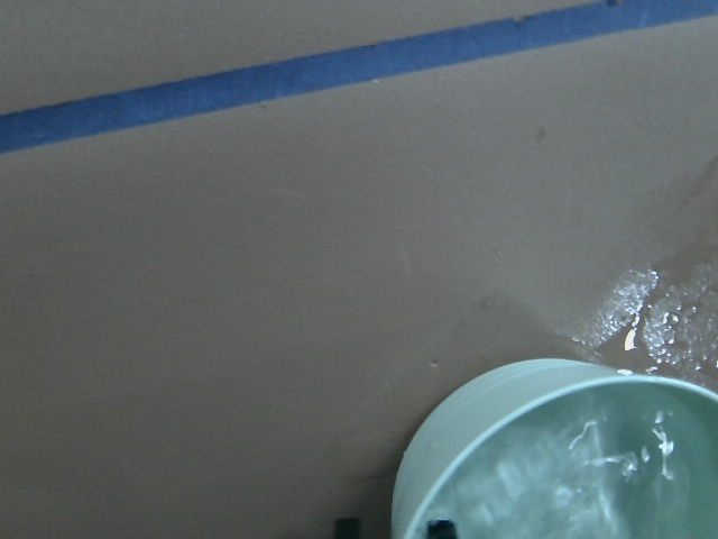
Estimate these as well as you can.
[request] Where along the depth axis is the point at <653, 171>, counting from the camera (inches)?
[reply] Approximately 6.8 inches.
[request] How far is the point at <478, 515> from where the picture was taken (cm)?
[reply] About 17.0 centimetres from the camera.
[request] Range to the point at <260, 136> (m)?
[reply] 0.151 metres from the camera.
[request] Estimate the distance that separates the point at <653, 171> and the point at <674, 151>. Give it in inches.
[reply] approx 0.4 inches
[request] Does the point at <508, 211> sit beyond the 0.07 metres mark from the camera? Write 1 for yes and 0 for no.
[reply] 1
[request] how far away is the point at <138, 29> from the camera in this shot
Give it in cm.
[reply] About 14.0 centimetres from the camera.
